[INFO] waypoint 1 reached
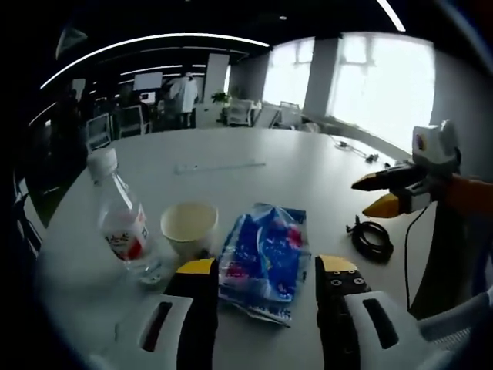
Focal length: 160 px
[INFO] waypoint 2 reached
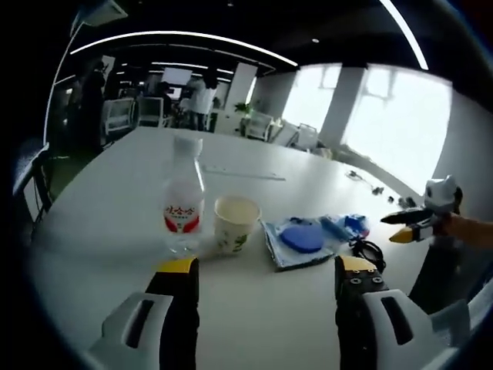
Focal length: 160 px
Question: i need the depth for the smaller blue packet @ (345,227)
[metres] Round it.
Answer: around 0.40 metres

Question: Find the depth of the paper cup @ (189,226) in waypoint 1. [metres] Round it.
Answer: around 0.20 metres

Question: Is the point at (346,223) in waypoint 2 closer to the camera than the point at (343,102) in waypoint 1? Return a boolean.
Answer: true

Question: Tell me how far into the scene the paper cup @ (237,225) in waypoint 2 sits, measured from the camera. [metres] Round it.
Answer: around 0.21 metres

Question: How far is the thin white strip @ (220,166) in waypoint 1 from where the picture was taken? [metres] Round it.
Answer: around 0.49 metres

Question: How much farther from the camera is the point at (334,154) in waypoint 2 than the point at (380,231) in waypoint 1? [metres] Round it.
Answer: 1.89 metres

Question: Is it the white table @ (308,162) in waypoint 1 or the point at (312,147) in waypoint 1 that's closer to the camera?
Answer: the white table @ (308,162) in waypoint 1

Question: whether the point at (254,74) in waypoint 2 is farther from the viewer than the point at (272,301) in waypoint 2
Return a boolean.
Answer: true

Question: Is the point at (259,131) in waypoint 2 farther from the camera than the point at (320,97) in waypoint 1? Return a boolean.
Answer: true

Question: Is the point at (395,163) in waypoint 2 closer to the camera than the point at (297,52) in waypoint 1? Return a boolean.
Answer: true

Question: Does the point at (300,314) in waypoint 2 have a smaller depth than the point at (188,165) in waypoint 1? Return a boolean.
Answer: true

